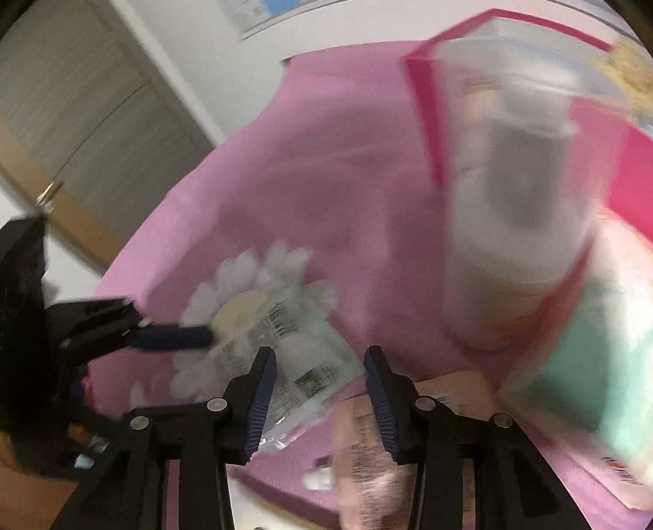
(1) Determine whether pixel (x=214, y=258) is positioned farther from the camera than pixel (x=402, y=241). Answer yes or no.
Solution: yes
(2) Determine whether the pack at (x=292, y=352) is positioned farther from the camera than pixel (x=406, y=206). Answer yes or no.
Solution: no
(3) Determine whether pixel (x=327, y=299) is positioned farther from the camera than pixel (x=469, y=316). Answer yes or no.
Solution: yes
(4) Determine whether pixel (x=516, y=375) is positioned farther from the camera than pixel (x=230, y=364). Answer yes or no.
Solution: no
